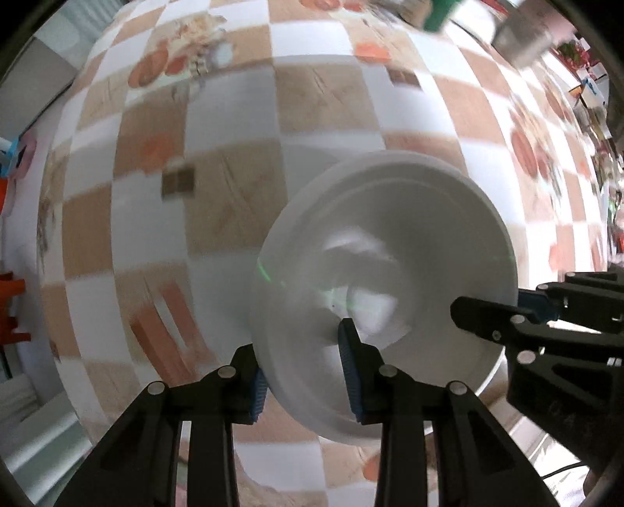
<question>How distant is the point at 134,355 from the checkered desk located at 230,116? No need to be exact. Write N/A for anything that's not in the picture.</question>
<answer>about 0.18 meters</answer>
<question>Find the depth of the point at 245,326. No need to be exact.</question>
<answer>about 0.14 meters</answer>
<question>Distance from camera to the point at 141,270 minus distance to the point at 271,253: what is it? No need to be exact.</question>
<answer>about 0.05 meters</answer>
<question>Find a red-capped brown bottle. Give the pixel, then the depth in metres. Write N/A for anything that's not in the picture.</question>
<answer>N/A</answer>
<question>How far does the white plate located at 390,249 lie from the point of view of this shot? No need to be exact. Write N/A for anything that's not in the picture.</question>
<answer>about 0.13 meters</answer>
